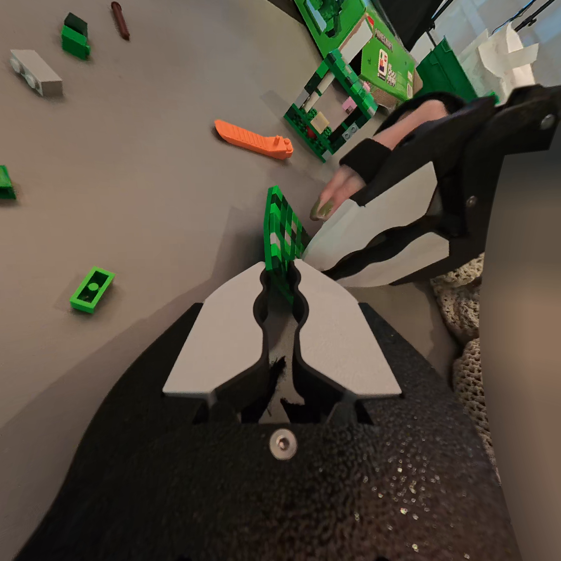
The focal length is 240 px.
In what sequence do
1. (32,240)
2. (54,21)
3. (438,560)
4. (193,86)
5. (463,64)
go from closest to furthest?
(438,560)
(32,240)
(54,21)
(193,86)
(463,64)

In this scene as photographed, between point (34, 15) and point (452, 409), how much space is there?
0.256 metres

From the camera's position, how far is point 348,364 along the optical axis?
0.232 ft

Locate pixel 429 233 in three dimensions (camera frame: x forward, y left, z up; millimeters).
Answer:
(138, -87, 28)

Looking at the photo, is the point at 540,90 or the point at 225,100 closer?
the point at 540,90

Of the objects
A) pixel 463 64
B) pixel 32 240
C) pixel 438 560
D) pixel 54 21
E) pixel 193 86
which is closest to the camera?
pixel 438 560

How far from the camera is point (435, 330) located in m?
0.300

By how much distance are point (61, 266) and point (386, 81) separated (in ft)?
1.721

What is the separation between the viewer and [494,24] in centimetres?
274.8

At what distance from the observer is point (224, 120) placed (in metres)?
0.191

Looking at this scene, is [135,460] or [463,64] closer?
[135,460]

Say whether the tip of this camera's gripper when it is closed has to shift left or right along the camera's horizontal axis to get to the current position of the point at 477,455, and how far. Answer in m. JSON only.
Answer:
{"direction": "right", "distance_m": 0.043}

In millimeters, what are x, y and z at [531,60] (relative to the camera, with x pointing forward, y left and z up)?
(419, -447, 391)

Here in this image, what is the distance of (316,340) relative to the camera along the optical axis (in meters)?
0.079

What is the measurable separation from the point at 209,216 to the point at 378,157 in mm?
106

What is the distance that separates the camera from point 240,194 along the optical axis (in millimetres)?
174

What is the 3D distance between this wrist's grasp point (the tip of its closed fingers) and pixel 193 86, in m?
0.161

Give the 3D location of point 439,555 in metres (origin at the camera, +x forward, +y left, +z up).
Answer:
(0.037, -0.025, -0.043)

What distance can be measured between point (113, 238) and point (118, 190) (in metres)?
0.028

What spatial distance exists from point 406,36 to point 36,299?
78.07 inches

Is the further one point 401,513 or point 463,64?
point 463,64

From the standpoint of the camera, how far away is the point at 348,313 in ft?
0.297

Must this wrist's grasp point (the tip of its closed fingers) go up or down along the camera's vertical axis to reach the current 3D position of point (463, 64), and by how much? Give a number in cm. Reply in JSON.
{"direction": "up", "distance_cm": 44.3}

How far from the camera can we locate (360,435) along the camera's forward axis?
0.051m

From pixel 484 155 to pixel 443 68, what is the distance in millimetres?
615

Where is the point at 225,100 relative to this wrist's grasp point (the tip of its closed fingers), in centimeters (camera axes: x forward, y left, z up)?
(5.6, 4.7, 14.4)

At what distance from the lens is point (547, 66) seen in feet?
8.507
